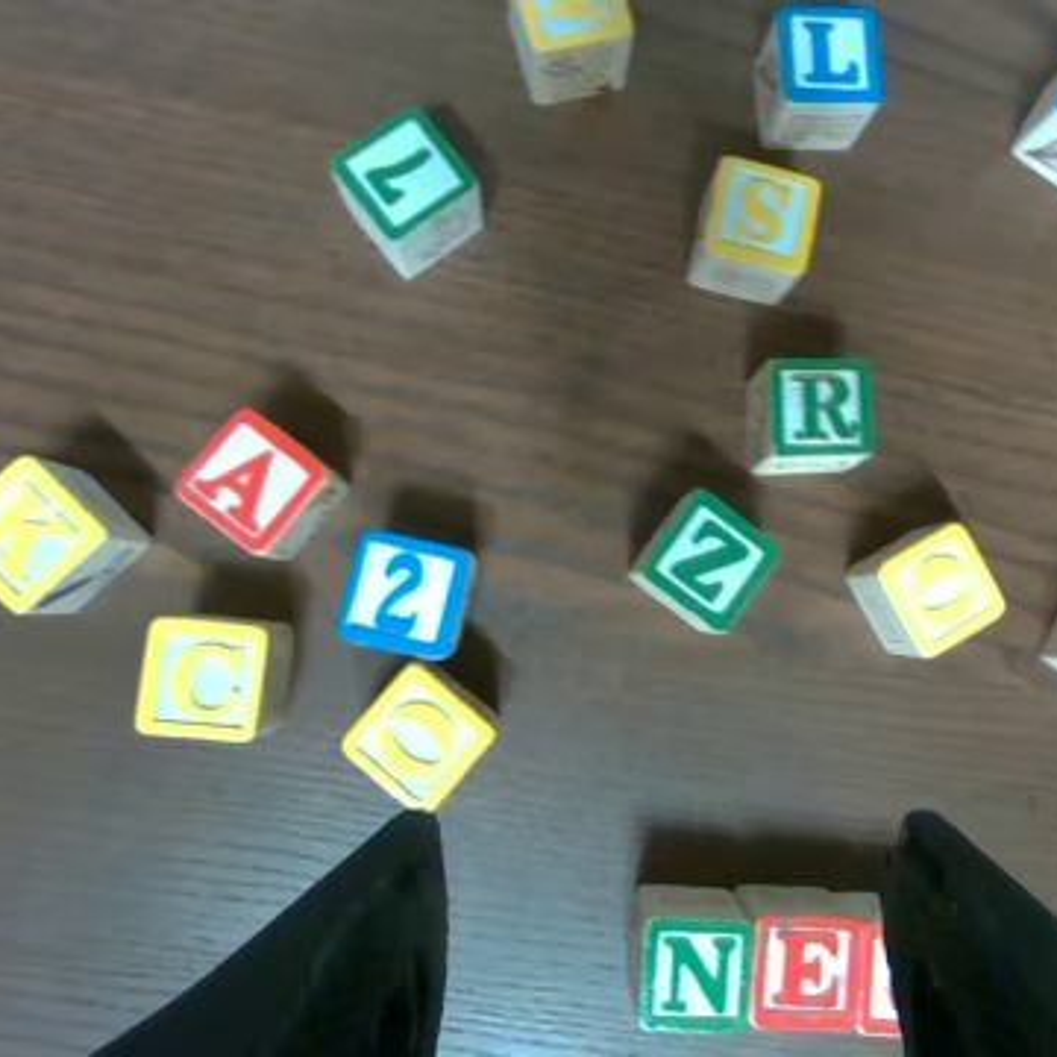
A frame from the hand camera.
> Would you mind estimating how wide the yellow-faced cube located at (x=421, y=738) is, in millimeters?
30 millimeters
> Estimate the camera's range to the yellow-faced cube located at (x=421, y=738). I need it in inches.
9.8 inches
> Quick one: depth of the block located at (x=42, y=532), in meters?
0.241 meters
